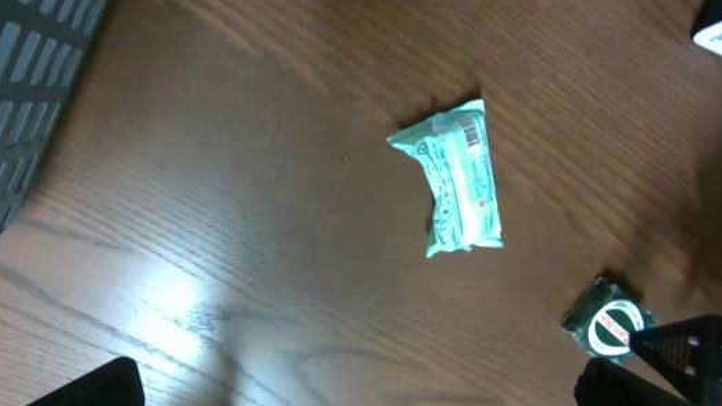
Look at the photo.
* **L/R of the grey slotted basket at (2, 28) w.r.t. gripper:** Left.
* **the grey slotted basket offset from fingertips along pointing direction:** 14 centimetres.
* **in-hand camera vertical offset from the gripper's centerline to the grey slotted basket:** 6 centimetres up.
